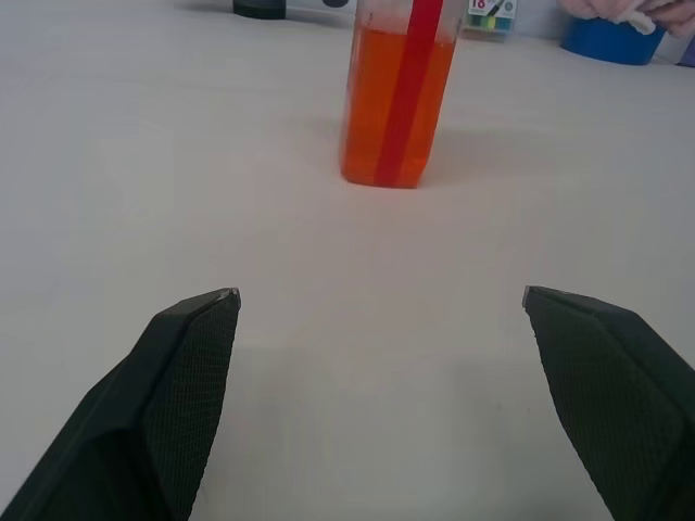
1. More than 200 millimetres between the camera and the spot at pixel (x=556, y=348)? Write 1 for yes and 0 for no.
0
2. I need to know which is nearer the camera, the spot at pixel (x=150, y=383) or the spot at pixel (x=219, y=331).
The spot at pixel (x=150, y=383)
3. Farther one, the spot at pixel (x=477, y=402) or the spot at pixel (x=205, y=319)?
The spot at pixel (x=477, y=402)
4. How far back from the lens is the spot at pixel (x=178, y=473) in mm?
67 millimetres
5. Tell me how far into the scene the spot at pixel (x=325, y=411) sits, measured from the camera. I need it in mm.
108 millimetres
